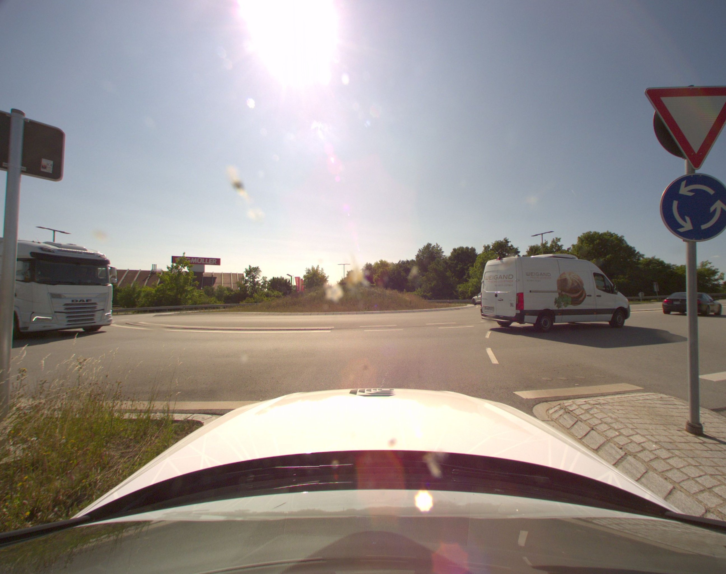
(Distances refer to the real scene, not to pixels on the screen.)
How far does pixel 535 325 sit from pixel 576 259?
318 centimetres

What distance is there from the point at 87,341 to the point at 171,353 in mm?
5133

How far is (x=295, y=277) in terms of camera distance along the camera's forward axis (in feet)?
250

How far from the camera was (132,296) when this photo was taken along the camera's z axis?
74.1 m

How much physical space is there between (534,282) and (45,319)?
17990 millimetres

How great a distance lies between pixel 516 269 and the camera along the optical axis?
9.08 meters

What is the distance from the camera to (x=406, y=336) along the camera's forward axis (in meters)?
8.79

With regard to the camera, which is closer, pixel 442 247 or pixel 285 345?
pixel 285 345

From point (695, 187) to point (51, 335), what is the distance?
18.2 meters

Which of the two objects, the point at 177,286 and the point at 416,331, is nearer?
the point at 416,331

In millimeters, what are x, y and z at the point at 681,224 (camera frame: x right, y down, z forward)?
(2810, -539, 2437)

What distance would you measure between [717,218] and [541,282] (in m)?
7.31

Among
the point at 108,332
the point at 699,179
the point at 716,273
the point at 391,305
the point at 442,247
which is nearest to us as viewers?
the point at 699,179

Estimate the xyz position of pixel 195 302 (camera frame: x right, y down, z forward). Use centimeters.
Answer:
(-3037, 302, 4769)

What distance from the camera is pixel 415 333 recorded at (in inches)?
361

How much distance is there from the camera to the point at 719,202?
7.91 feet

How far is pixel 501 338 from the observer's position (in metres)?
8.07

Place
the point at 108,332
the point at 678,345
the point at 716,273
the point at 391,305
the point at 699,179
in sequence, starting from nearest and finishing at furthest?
the point at 699,179 → the point at 678,345 → the point at 108,332 → the point at 391,305 → the point at 716,273

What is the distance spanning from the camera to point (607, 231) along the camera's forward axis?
5351 centimetres

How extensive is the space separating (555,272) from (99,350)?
1425cm

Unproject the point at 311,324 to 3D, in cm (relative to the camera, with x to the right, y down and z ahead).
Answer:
(-257, 176, 1237)

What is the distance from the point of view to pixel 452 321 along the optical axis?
12544mm
